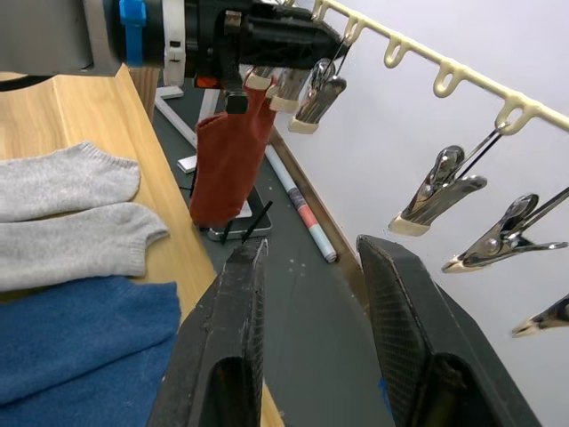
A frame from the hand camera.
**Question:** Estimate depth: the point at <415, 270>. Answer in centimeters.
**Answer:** Roughly 7.4 centimeters.

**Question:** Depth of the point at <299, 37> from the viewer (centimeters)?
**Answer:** Roughly 22.0 centimeters.

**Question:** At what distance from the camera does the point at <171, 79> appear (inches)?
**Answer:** Roughly 8.8 inches.

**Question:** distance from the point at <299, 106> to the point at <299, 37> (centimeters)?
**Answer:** Roughly 6.4 centimeters.

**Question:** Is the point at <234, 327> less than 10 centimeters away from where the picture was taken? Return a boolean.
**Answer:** True

